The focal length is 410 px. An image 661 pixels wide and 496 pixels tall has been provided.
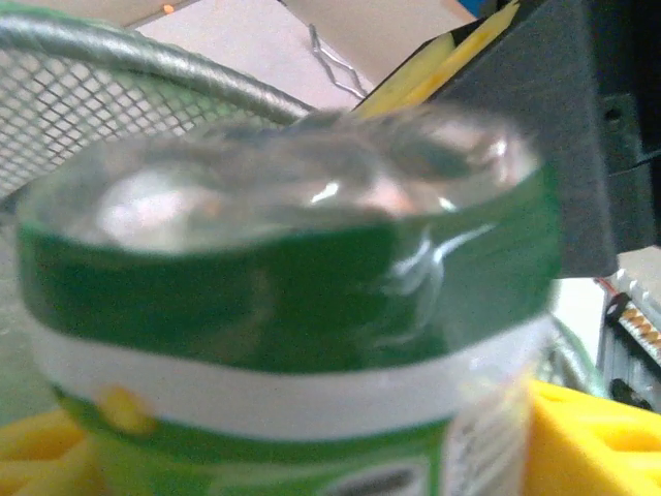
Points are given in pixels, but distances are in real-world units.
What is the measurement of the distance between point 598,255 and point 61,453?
11.1cm

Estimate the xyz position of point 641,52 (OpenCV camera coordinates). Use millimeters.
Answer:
(63, -40, 82)

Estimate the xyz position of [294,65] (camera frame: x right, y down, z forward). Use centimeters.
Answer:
(-4.7, -23.8, 52.9)

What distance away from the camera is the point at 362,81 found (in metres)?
0.572

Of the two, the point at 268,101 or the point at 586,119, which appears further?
the point at 268,101

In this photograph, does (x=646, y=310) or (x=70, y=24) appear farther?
(x=646, y=310)

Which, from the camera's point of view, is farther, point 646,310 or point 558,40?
point 646,310

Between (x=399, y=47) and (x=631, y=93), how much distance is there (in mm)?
587

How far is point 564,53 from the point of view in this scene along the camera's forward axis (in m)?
0.071

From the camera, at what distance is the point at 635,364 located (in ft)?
1.909

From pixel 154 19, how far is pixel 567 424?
0.551 meters

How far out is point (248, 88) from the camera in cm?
10.4

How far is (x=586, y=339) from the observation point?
1.822 ft

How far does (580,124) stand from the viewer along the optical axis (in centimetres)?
7.2

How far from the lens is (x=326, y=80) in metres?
0.545

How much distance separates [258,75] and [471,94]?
1.539 feet

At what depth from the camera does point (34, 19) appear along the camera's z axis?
7.7 centimetres
